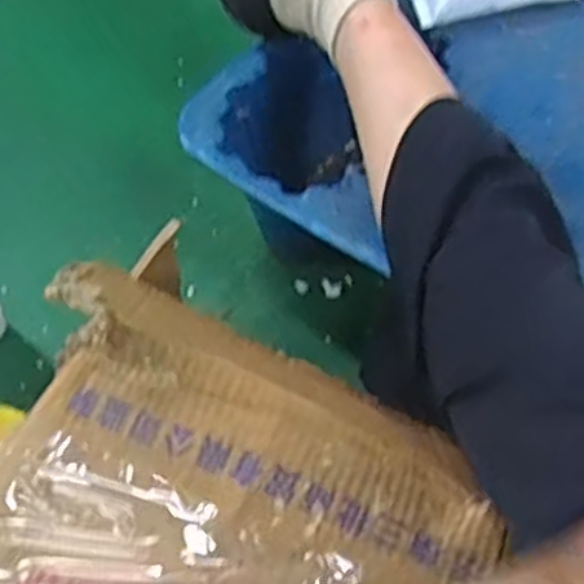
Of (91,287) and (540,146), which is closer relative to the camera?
(91,287)

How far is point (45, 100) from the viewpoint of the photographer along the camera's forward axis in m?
0.94

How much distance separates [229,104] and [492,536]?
429 millimetres

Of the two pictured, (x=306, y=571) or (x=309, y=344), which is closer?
(x=306, y=571)

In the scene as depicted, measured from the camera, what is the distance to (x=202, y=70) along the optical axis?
908mm

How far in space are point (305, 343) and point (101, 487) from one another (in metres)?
0.33

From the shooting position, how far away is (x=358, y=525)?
17.12 inches

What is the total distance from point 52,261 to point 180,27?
0.991 ft

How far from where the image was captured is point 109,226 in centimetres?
83.2

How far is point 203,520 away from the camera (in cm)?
43.3

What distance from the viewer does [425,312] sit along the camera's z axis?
1.684 ft

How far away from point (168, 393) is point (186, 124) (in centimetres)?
29.2

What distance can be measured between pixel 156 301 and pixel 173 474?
125 millimetres

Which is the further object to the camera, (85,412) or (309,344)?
(309,344)

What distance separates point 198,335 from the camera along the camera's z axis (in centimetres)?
52.8

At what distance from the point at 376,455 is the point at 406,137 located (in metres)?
0.23

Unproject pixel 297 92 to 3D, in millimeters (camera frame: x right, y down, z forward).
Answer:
(6, -180, 787)

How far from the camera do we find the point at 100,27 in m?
0.97

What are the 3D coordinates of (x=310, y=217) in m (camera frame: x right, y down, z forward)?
(0.014, -0.055, 0.640)

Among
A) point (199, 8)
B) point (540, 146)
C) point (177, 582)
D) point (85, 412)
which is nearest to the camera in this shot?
point (177, 582)

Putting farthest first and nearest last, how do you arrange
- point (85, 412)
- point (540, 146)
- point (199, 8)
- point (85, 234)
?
point (199, 8) > point (85, 234) > point (540, 146) > point (85, 412)

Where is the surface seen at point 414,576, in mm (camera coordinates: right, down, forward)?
(61, 142, 425)

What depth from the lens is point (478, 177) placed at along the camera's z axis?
0.52 m
